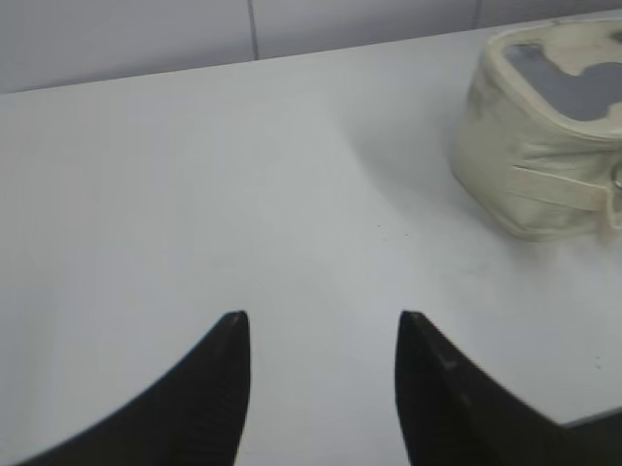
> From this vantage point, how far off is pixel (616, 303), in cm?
41.1 cm
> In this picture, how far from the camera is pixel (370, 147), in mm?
555 mm
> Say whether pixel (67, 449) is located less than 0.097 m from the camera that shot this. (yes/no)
yes
